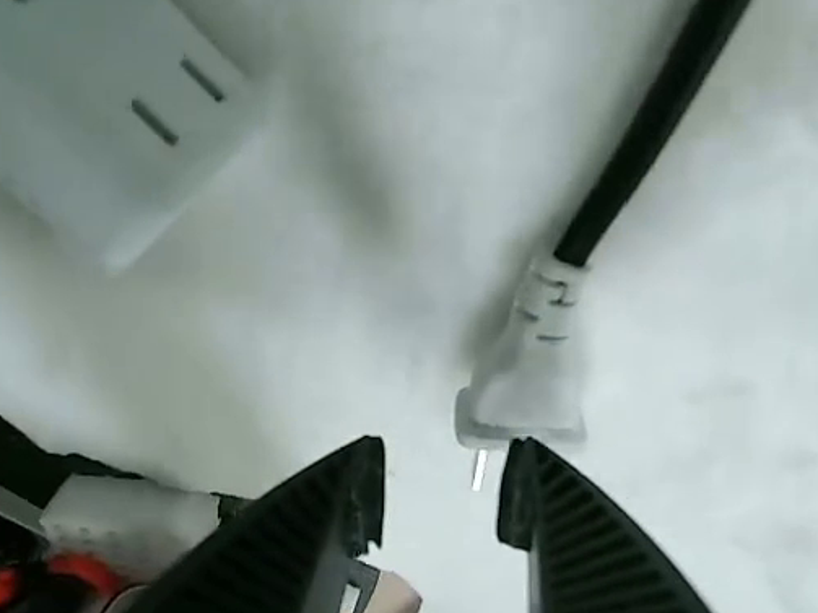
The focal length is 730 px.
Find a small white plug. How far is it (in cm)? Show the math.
Location: (527, 381)
Edge pixels: (474, 372), (583, 374)
Apparent size = √((583 - 474)² + (374 - 372)²) = 109 px
Actual size ≈ 2.0 cm
Distance = focal length × actual size / apparent size = 730 × 2.0 / 109 = 13.4 cm
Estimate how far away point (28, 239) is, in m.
0.15
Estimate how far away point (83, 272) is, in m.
0.15
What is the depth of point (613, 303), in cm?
12.4
